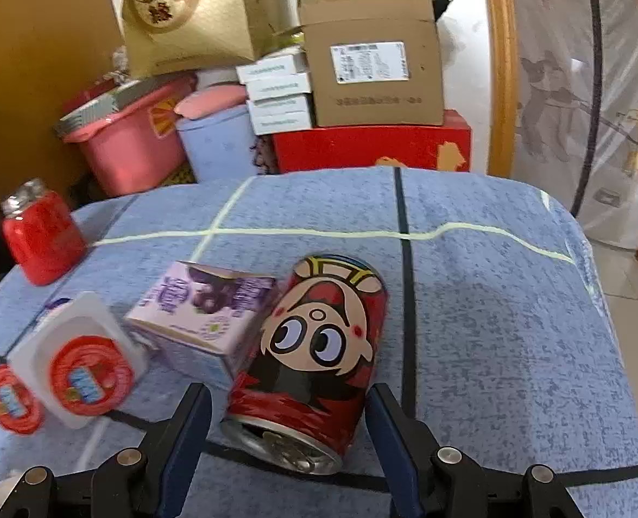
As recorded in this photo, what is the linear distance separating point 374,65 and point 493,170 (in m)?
0.409

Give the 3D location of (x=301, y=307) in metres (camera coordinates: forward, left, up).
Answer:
(0.127, 0.007, -0.019)

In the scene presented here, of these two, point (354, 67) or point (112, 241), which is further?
point (354, 67)

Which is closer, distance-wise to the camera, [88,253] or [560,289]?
[560,289]

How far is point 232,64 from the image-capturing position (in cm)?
55.3

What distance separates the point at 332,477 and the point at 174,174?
75.2 centimetres

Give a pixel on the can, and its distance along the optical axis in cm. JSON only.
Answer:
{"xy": [309, 361], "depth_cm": 10.9}

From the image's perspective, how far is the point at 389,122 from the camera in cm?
58.7

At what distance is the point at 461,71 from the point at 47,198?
2.567 feet

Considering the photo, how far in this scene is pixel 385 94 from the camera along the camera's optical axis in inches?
21.85

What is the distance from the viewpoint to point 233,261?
234 millimetres

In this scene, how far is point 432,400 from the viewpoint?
0.443 ft

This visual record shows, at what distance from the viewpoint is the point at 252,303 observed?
0.148 m

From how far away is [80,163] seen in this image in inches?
25.05

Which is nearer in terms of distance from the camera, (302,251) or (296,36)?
(302,251)

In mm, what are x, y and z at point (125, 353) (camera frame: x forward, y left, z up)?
(152, 103, -48)

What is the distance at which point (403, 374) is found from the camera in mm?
149

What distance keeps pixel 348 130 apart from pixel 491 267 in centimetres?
47.9
